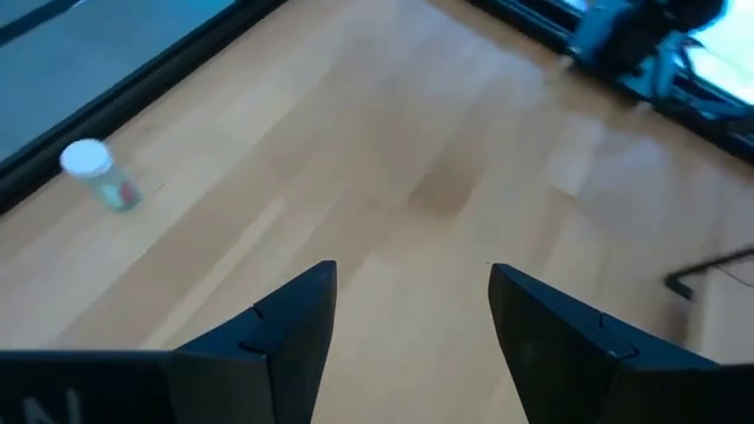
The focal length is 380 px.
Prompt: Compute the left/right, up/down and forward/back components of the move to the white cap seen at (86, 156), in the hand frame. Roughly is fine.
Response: 206 mm to the left, 7 mm up and 152 mm forward

